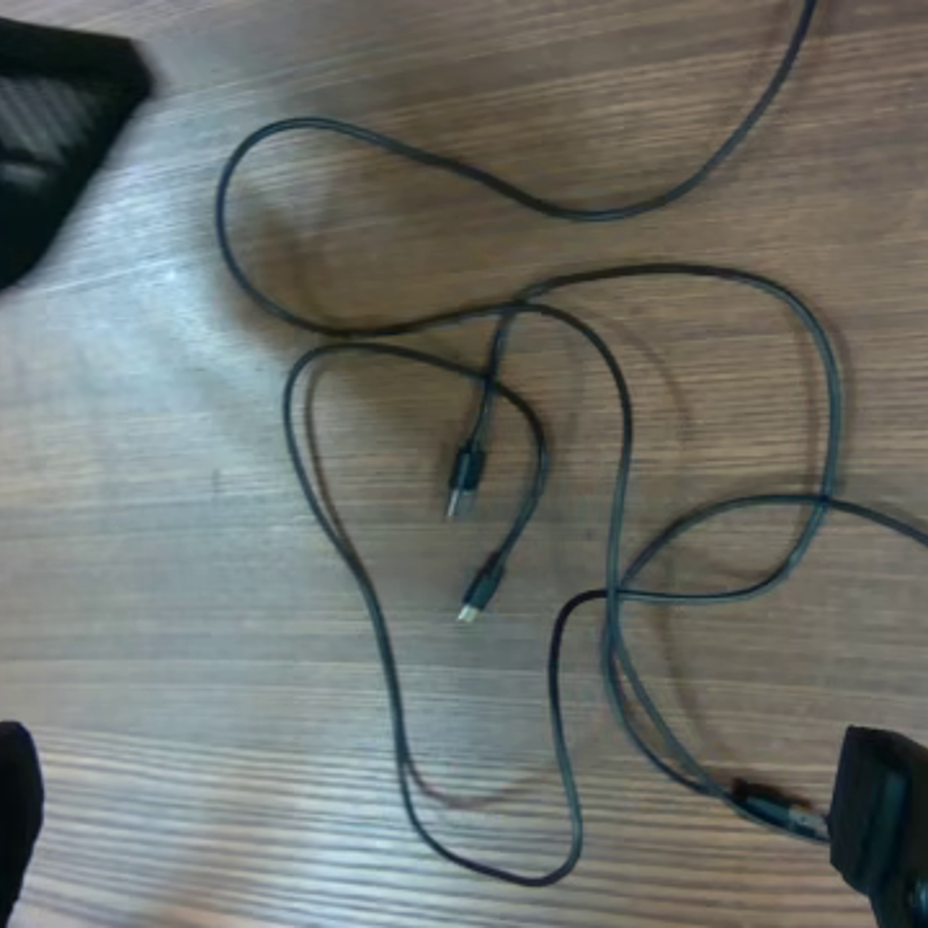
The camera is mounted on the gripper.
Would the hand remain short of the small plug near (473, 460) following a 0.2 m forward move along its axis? Yes
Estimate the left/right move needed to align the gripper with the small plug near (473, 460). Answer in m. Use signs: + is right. 0.008
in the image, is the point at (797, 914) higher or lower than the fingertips Lower
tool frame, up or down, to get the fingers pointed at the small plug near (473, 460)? down
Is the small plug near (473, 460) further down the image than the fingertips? No
